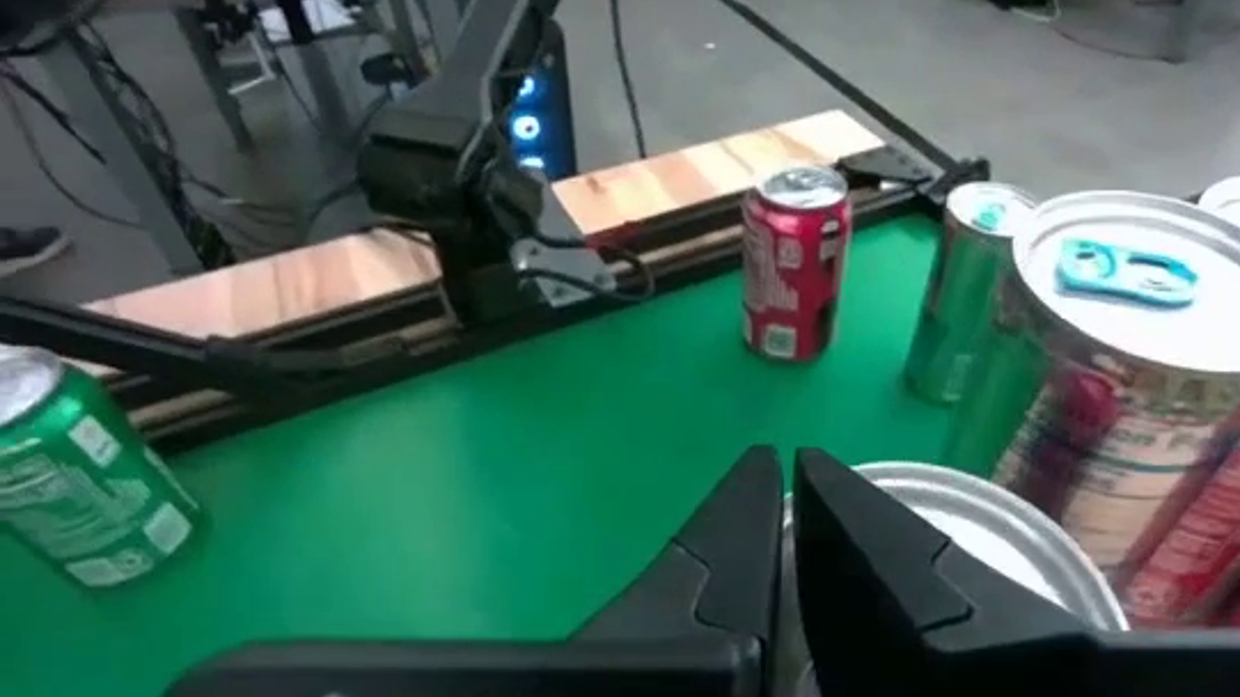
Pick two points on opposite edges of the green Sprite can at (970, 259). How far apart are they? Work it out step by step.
Physical size ≈ 13.8 cm
Opposite edges: (922, 395), (997, 183)
Size in pixels = sqrt((997 - 922)^2 + (395 - 183)^2) = 225 px
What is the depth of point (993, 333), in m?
0.147
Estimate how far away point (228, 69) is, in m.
2.239
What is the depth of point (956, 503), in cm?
10.8
